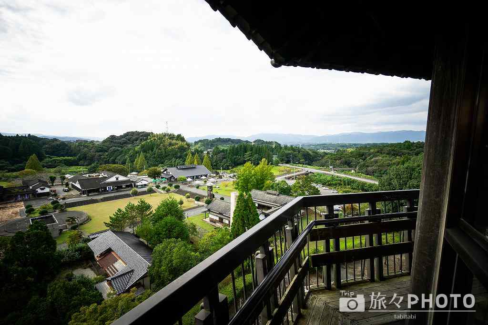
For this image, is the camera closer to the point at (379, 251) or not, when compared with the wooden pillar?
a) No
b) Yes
a
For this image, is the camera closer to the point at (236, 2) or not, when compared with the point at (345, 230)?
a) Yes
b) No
a
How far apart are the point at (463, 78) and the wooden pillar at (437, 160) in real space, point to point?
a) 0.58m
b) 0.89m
a
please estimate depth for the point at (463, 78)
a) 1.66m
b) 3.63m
a
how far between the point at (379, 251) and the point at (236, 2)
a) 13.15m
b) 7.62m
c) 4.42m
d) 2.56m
d
